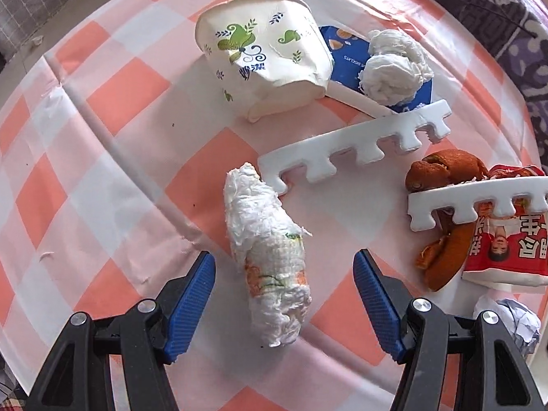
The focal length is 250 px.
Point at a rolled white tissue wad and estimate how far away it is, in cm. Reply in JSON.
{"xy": [267, 256], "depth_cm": 10.3}
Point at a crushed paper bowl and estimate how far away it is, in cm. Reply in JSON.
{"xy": [263, 56], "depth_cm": 12.6}
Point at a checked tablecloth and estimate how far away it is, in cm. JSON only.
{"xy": [83, 175], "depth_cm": 13.5}
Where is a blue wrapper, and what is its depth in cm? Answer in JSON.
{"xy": [345, 56], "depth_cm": 15.5}
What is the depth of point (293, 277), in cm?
10.4
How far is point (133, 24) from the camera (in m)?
0.17
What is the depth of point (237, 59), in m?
0.12
